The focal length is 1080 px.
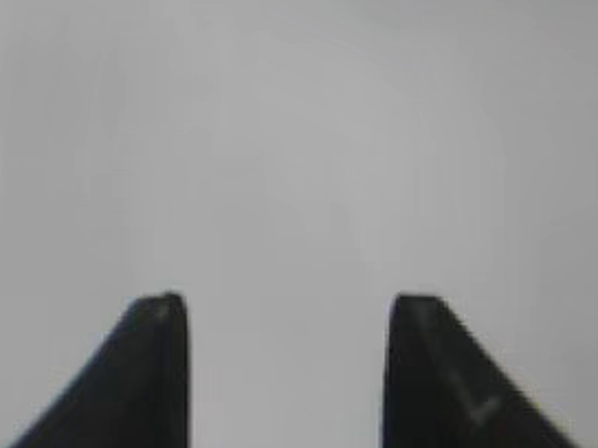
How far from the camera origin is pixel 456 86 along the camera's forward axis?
14.67 inches

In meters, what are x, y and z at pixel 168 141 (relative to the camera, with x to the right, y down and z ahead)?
(-0.043, -0.027, 0.356)

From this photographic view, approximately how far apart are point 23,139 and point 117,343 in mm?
265

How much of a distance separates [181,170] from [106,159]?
0.025 metres

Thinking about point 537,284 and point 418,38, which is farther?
point 418,38

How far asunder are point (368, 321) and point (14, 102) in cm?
14.4

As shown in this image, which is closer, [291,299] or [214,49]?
[291,299]

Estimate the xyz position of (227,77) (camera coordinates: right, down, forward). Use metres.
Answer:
(-0.025, -0.051, 0.373)

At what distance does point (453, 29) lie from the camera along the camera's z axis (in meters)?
0.389

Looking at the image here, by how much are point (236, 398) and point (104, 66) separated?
134 millimetres

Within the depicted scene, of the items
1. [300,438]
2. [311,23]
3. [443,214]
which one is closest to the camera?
[300,438]

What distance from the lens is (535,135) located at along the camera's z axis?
1.183 ft

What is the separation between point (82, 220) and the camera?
338mm

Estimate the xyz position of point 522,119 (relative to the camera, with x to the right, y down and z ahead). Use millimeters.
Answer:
(75, -35, 365)

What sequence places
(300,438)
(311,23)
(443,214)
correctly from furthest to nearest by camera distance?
(311,23)
(443,214)
(300,438)

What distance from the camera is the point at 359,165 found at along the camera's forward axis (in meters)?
0.352

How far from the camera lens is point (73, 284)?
32.5 centimetres

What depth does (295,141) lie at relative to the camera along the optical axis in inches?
14.07

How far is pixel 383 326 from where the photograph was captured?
31.9 cm

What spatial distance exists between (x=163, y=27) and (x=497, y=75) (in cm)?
12.1

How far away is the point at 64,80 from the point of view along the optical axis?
0.371m

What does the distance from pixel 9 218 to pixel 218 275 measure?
0.069 metres

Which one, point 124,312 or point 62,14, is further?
point 62,14
